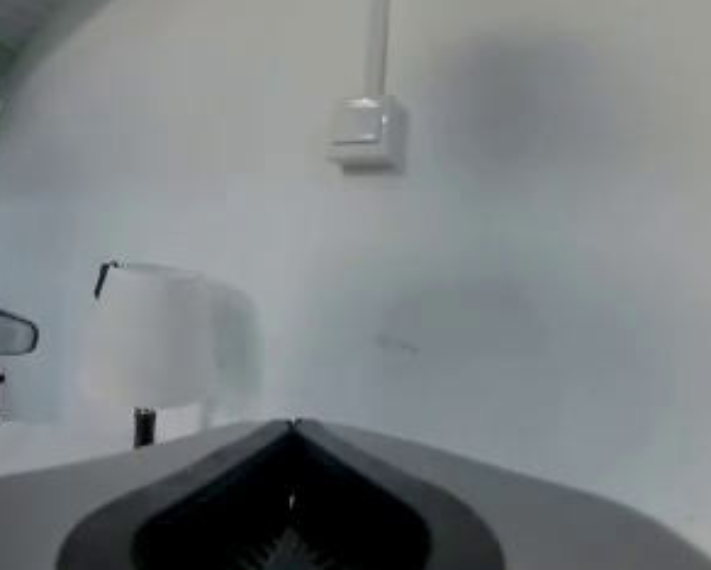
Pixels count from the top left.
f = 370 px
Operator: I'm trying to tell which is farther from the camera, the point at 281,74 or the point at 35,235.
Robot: I think the point at 35,235.
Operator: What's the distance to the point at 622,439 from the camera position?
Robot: 13.5 inches from the camera.
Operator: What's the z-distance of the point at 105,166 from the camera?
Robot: 32.4 inches from the camera.
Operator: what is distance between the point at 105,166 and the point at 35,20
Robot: It comes to 86.0 inches.
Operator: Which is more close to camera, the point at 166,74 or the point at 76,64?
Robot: Pretty sure it's the point at 166,74.
